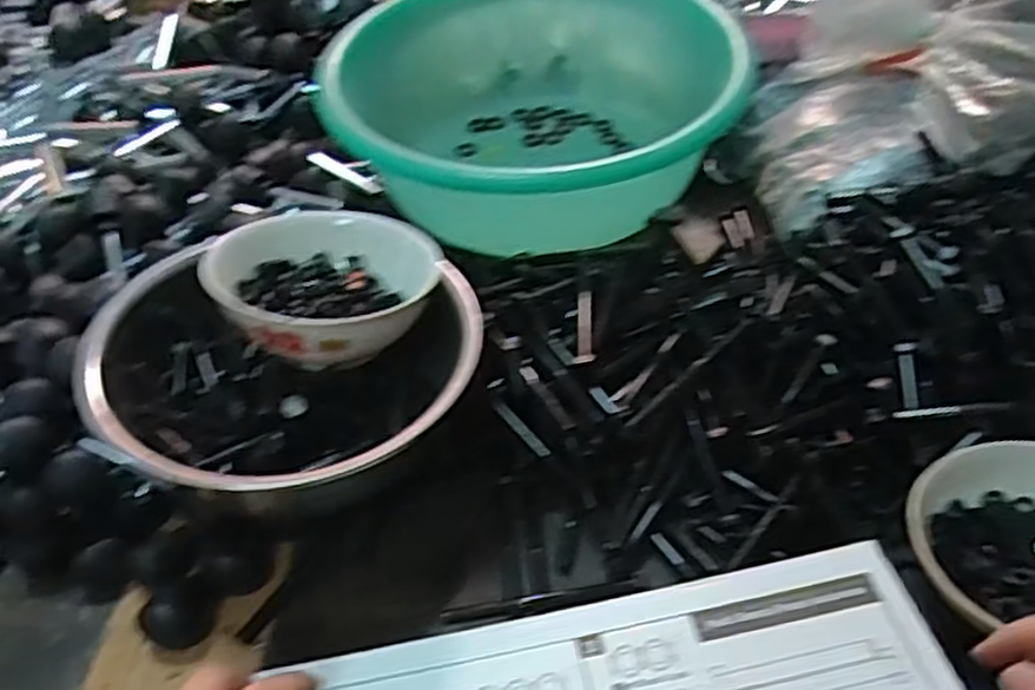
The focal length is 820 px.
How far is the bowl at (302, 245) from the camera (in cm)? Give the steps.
Edges: (197, 277), (441, 277)
Actual size ≈ 14.5 cm
Size in pixels = 441 - 197 = 244 px
Depth = focal length · actual size / size in pixels = 820 · 14.5 / 244 = 48.7 cm
